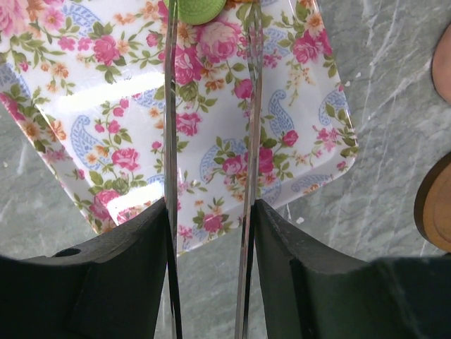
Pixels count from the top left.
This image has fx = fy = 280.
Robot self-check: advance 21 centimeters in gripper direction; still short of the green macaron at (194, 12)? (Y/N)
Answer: N
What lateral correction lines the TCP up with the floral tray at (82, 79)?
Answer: 9.4 centimeters left
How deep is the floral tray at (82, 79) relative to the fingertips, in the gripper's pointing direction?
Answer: ~8.6 centimeters
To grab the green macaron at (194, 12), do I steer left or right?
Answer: left
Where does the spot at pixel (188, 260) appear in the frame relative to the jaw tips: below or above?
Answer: below
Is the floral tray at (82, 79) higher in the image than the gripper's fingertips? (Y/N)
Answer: Y
